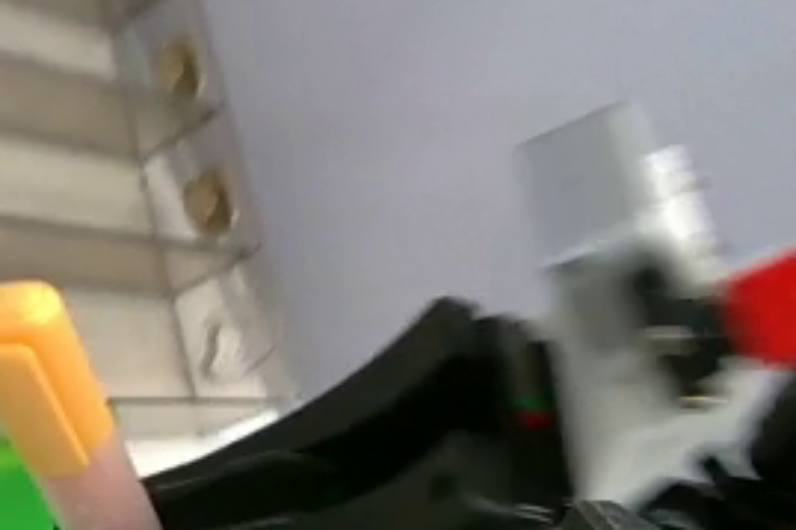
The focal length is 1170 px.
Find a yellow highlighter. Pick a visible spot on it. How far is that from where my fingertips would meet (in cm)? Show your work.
Where the fingertips would meet: pixel (237, 524), depth ≈ 14.9 cm
Yellow highlighter: pixel (28, 365), depth ≈ 25.7 cm
Forward = object depth − fingertip depth = 25.7 − 14.9 = 10.8 cm
Right of the fingertips ≈ -5.0 cm
Down from the fingertips ≈ -2.3 cm
Total distance = √(forward² + right² + down²) = √(10.8² + (-5.0)² + (-2.3)²) = 12.1 cm
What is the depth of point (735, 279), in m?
0.235
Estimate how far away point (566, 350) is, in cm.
24.6
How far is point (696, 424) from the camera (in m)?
0.262
